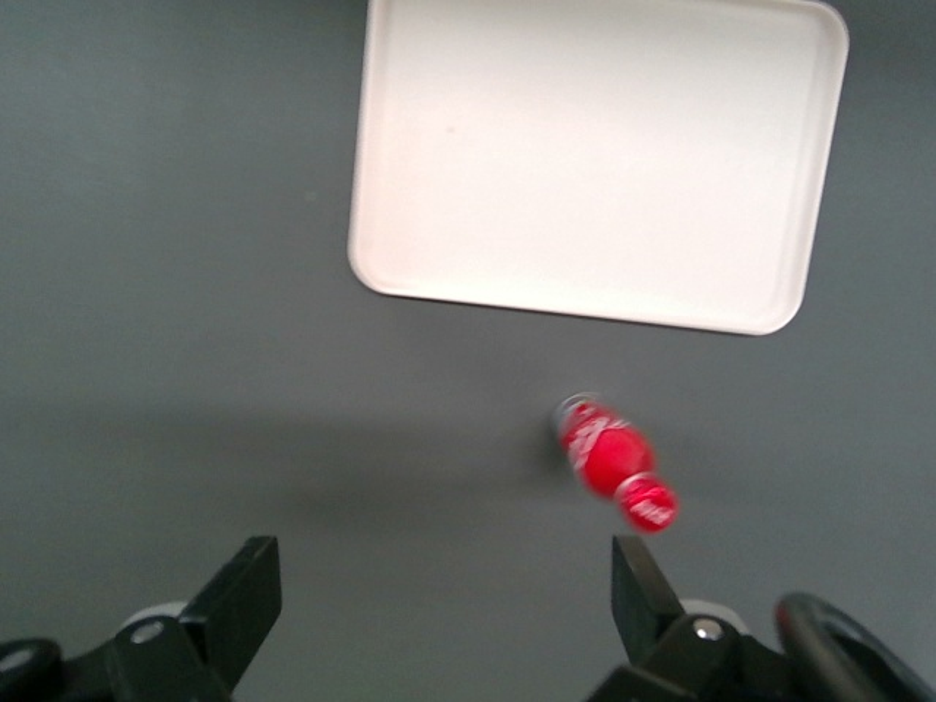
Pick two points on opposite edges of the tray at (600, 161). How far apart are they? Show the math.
True size ≈ 38.9 cm
Opposite edges: (357, 130), (825, 171)
Size in the image = √((825 - 357)² + (171 - 130)²) = 470 px
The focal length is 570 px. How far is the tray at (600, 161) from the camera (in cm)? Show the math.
Depth = focal length × true size / size in the image = 570 × 38.9 / 470 = 47.2 cm
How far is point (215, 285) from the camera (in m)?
0.46
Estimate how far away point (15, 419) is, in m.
0.47
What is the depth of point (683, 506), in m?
0.51
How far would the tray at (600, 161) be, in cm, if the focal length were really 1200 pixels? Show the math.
Depth = focal length × true size / size in the image = 1200 × 38.9 / 470 = 99.3 cm
